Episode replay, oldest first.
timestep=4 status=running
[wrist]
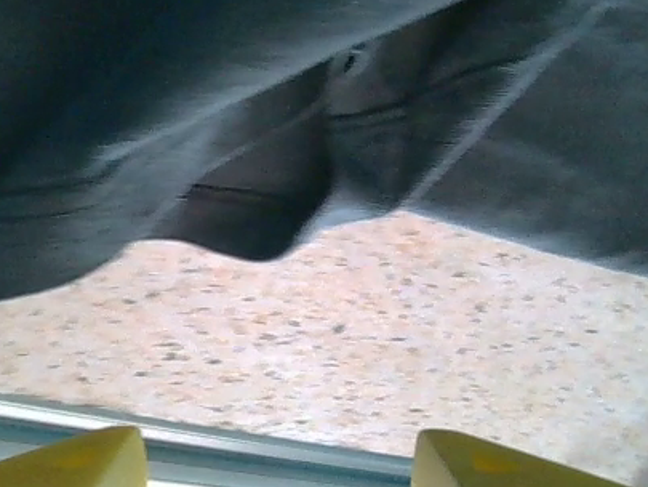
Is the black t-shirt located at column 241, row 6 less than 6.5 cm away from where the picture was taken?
nope
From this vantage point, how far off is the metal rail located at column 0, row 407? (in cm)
20.9 cm
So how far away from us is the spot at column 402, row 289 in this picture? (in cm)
23.3 cm
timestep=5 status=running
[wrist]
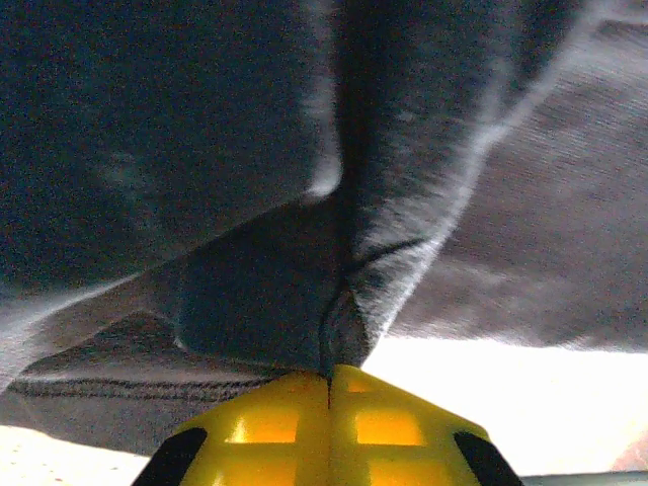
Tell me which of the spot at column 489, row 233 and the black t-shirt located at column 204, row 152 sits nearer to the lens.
the black t-shirt located at column 204, row 152
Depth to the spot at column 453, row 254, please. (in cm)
11.1 cm
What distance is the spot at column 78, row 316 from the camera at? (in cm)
9.7 cm
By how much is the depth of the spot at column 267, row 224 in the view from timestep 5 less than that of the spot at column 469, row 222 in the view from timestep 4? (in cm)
11.3 cm
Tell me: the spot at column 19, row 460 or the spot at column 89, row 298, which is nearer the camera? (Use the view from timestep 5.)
the spot at column 89, row 298
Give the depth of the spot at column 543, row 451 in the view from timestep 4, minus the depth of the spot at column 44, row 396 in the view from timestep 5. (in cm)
22.7 cm
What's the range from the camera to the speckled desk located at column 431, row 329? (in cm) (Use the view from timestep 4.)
25.2 cm
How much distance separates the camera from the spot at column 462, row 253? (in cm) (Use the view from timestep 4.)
23.1 cm
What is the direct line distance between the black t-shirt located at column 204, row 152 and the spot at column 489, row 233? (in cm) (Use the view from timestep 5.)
8.0 cm
